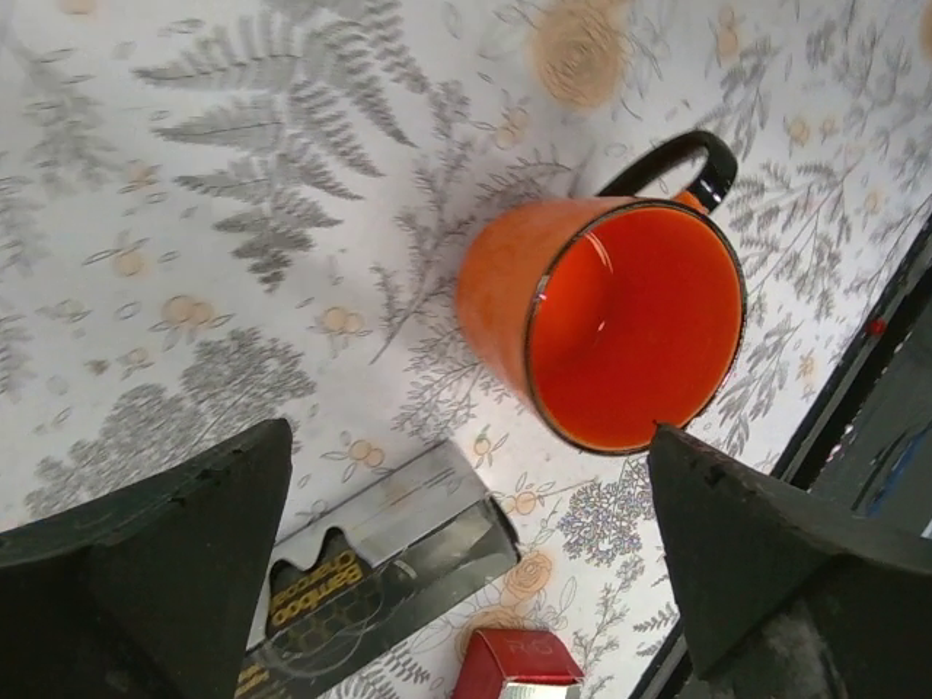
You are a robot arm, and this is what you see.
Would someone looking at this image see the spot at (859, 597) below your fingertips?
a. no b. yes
b. yes

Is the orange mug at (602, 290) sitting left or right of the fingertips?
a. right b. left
a. right

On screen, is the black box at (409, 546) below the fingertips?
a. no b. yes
b. yes

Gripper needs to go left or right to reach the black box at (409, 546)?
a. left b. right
a. left

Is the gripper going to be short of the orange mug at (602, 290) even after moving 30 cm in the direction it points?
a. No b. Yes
a. No

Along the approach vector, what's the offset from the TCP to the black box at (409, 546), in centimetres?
1.9 cm.

